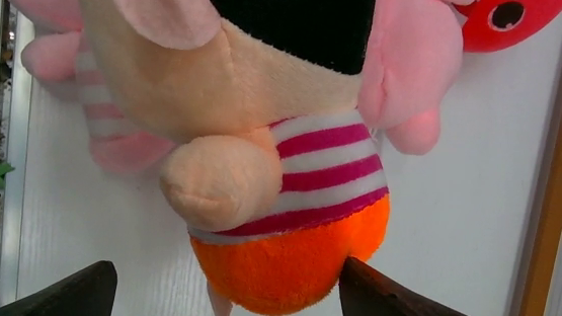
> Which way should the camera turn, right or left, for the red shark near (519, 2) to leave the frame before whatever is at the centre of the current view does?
left
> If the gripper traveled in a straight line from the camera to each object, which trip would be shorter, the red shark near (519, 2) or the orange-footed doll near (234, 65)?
the orange-footed doll
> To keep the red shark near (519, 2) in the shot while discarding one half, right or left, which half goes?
left
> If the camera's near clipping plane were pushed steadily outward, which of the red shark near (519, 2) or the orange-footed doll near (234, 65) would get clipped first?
the orange-footed doll
